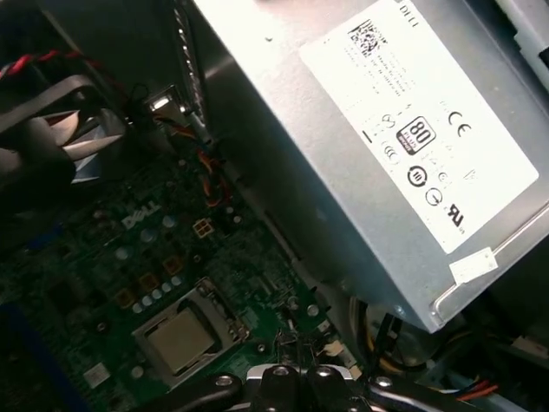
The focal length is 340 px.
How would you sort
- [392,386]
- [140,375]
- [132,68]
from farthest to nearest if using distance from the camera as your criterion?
[140,375], [132,68], [392,386]

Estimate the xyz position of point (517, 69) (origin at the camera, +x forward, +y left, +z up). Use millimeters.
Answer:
(116, -83, 46)

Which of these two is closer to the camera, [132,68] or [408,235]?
[408,235]

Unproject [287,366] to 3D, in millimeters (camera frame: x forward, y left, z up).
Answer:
(111, -4, -53)

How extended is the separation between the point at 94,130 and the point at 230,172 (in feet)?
0.315

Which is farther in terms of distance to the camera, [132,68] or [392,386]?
[132,68]

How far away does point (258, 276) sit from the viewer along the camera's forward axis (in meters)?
0.241

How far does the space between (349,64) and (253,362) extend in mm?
203

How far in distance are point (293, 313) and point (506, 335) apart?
16.0 centimetres

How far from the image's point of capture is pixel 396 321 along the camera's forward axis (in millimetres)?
254

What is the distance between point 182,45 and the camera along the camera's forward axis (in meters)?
0.152

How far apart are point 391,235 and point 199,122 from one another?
187 millimetres

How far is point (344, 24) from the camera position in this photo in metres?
0.110

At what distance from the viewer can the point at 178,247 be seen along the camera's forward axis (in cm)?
23.6

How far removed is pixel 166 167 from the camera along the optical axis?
24.1 centimetres

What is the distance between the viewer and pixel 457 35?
0.115 metres

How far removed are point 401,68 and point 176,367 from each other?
0.707 feet

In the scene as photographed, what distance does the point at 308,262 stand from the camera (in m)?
0.242

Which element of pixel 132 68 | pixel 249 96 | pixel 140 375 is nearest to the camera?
pixel 249 96

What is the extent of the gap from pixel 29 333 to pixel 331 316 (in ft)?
0.665

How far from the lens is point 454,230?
108 millimetres

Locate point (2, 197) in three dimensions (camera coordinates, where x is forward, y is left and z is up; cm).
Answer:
(12.5, 10.0, 0.3)

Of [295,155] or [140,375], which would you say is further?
[140,375]
